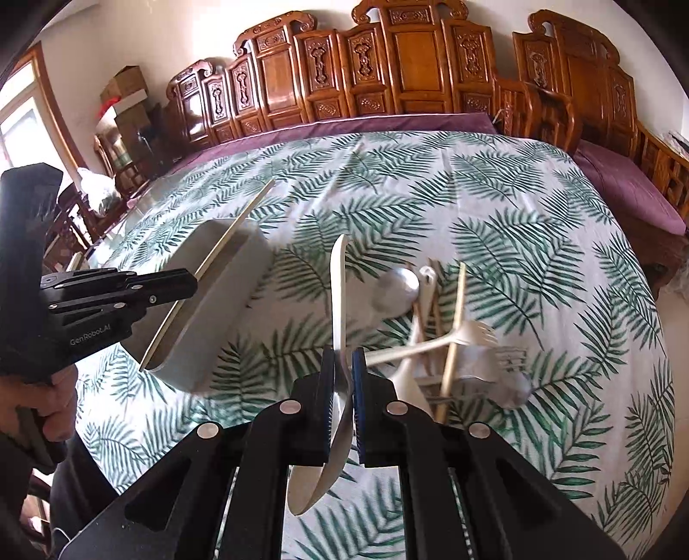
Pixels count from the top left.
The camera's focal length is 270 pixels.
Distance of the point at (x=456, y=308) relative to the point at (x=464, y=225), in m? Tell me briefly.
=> Straight line: 0.12 metres.
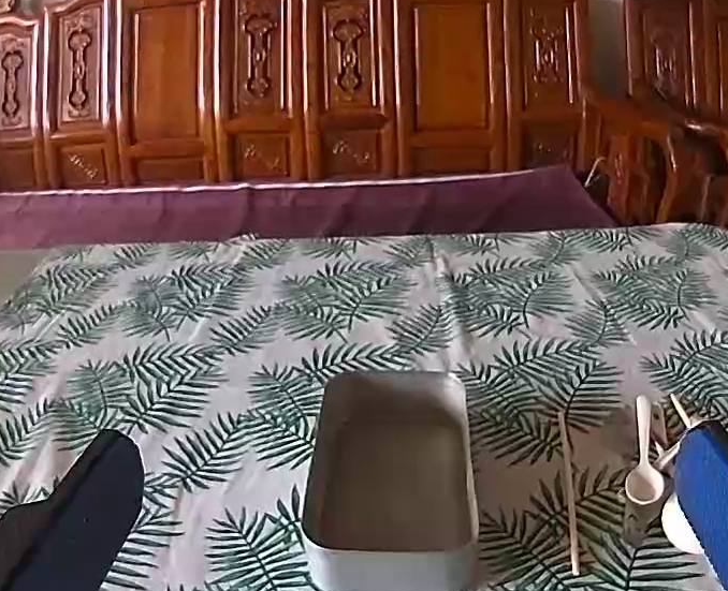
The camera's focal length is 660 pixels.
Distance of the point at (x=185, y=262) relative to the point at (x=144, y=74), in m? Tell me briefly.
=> Straight line: 0.84 metres.
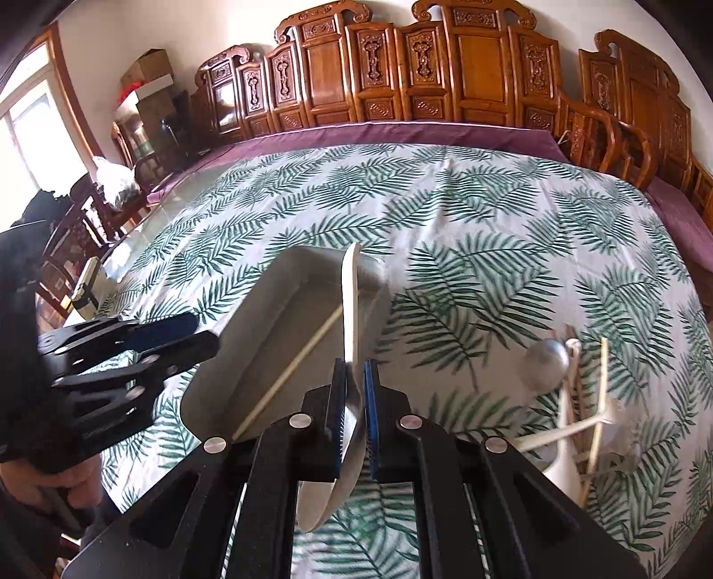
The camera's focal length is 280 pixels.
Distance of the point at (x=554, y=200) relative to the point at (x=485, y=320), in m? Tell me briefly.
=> Straight line: 0.28 metres.
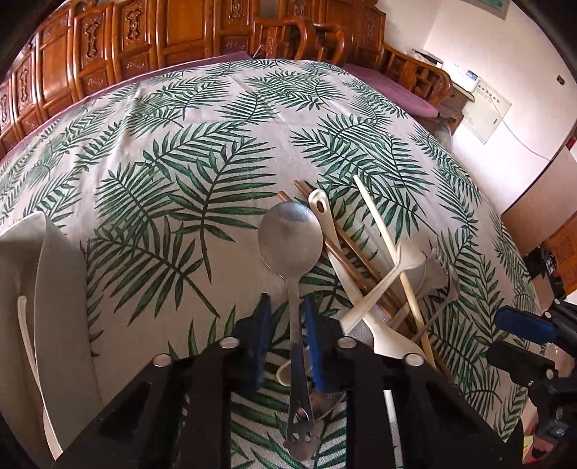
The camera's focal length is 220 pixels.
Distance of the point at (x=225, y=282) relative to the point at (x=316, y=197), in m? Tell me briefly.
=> Straight line: 0.09 metres.
